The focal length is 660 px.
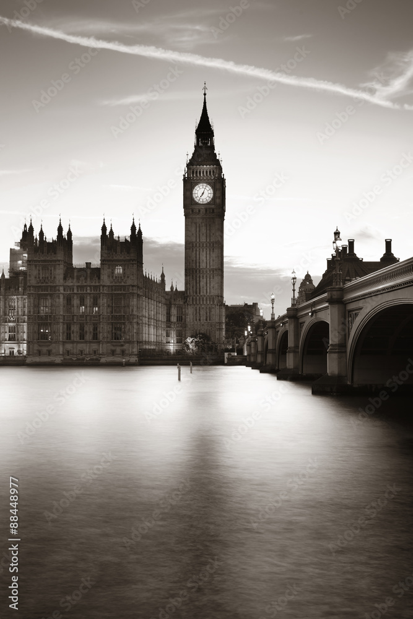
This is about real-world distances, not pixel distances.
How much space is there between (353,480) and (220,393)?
83.9 ft

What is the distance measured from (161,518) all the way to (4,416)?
1724 centimetres

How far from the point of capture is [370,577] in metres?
7.27

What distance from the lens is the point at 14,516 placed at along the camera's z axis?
9.86 m

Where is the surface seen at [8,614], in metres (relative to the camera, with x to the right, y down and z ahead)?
(-1.90, 2.92, 6.29)

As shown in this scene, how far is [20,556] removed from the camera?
793cm

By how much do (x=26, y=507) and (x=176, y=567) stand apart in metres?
3.85

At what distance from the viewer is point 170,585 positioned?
702cm

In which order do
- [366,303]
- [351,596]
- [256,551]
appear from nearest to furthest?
[351,596] → [256,551] → [366,303]

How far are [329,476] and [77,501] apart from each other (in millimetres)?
5096

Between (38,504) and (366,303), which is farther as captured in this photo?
(366,303)

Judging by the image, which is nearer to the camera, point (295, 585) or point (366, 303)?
point (295, 585)

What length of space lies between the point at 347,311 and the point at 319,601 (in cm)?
2944

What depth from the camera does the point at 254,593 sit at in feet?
22.4

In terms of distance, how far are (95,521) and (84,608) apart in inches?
125

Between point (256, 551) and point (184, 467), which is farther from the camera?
point (184, 467)

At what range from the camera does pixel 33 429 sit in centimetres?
2091

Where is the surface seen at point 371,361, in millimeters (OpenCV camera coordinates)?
(8966, 2838, 35656)

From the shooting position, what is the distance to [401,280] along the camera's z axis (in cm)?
2566

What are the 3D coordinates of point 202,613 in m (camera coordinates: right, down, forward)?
(-0.04, 2.95, 6.38)

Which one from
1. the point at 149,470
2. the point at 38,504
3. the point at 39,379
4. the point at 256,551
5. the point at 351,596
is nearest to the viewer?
the point at 351,596

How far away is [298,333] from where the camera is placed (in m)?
54.4

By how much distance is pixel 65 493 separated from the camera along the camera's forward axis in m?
11.5
